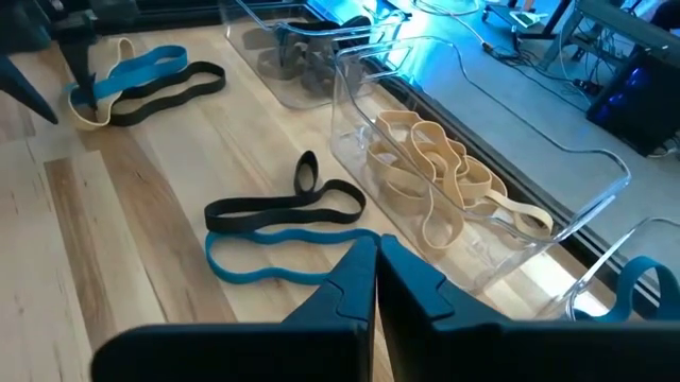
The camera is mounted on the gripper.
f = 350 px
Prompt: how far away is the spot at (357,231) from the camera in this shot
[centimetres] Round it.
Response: 32

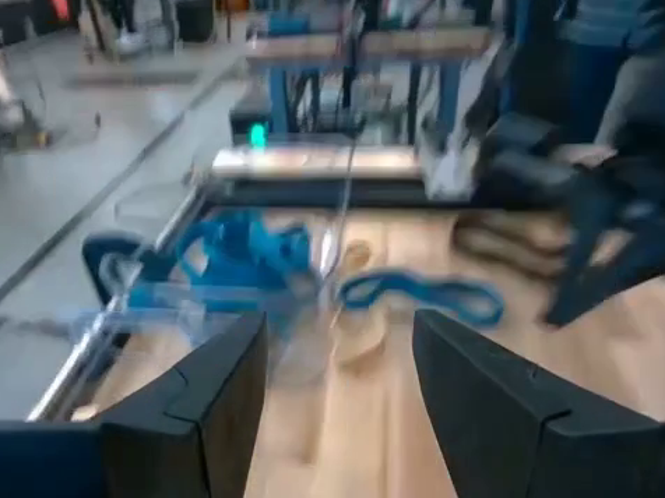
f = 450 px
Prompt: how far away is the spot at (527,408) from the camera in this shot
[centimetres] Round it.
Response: 6

